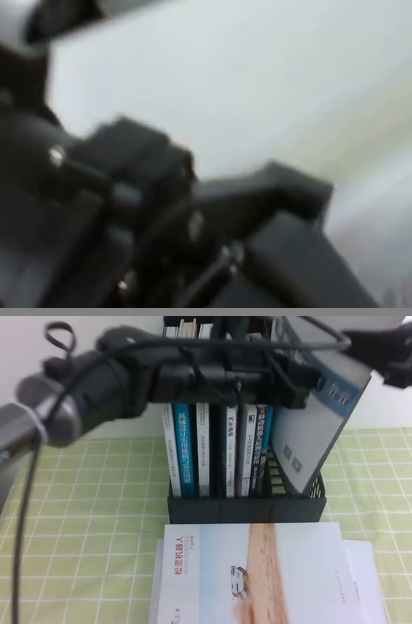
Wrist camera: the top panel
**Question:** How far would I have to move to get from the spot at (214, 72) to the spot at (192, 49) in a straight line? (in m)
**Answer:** About 0.023 metres.

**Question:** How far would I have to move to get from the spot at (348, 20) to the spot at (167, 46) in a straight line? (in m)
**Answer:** About 0.137 metres.

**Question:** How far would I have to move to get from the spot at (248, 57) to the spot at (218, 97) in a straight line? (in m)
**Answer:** About 0.033 metres.

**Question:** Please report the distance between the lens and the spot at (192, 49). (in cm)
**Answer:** Its depth is about 58.8 centimetres.

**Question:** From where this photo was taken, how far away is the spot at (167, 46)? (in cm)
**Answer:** I'd say 57.9 centimetres.

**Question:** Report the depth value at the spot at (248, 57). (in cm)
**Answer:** I'd say 60.7 centimetres.

